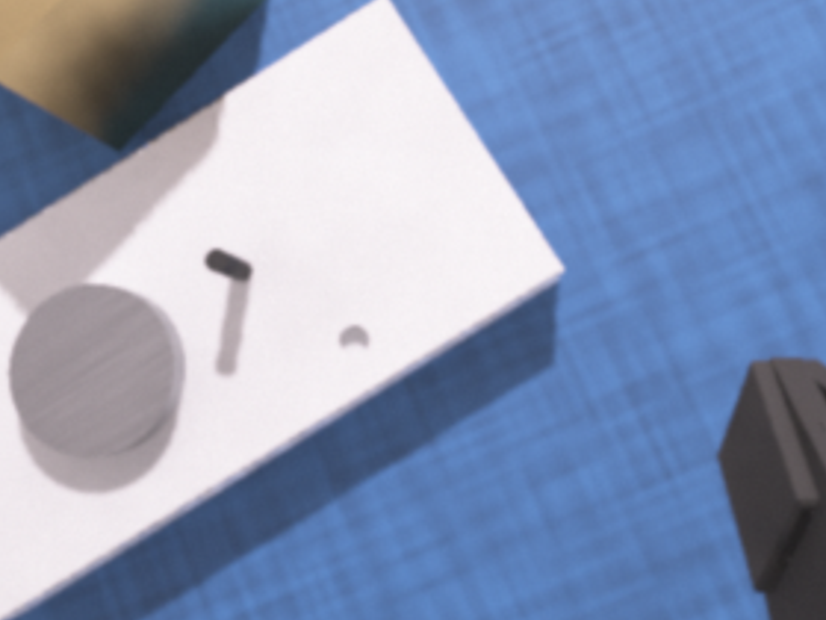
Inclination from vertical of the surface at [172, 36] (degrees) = 0
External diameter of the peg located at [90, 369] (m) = 0.03
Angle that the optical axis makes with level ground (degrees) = 83
